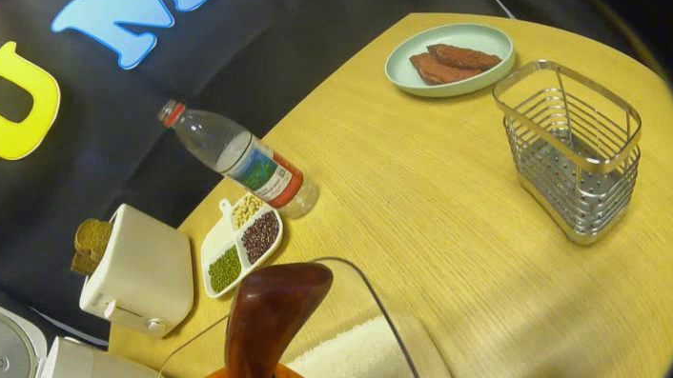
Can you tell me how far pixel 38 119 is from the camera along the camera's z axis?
46.6 cm

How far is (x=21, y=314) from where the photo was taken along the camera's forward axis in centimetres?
51.4

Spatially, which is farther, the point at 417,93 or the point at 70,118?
the point at 70,118

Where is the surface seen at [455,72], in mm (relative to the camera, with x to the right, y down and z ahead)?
(167, -176, 358)

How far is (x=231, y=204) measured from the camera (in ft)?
1.70

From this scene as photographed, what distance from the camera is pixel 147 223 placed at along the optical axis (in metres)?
0.45

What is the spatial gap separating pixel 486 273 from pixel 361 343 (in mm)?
124

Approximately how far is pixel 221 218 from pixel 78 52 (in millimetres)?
579

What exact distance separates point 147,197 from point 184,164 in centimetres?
14.4

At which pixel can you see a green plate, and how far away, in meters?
(446,61), 0.372 meters

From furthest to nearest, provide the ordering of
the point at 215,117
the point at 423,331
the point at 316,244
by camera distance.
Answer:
the point at 316,244, the point at 215,117, the point at 423,331

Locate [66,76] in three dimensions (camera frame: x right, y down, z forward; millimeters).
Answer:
(-584, -350, 468)

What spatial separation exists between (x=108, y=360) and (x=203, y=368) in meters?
0.13

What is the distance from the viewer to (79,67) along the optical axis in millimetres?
477

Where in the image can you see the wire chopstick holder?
(575, 147)

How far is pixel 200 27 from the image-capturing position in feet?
1.83

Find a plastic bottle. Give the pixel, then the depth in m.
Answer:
(241,157), 0.319 m

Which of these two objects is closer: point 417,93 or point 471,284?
point 471,284

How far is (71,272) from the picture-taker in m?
0.62

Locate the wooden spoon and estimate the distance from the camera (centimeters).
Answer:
(271, 310), 8.1 centimeters

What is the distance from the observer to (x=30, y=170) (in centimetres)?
49.4

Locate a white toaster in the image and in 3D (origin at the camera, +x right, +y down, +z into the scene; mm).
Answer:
[142, 276], at (-271, 137, 355)
